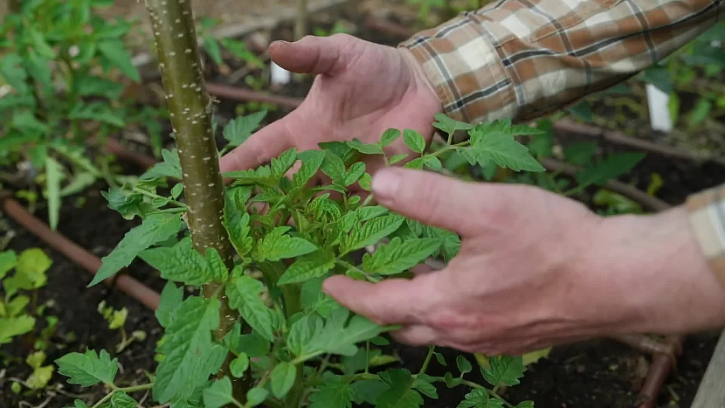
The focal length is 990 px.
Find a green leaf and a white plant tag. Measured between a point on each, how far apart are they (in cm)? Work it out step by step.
Green leaf: pixel (187, 347), depth ≈ 61.1 cm
White plant tag: pixel (659, 109), depth ≈ 119.0 cm
Difference in the image plane ≈ 50.8 cm
Depth difference = 119.0 − 61.1 = 57.9 cm
Distance = √(difference in the image plane² + depth difference²) = √(50.8² + 57.9²) = 77.0 cm
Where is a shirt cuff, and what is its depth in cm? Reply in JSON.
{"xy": [465, 71], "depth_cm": 85.1}
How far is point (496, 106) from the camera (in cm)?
86.1
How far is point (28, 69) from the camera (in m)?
0.984
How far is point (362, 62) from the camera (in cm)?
80.5
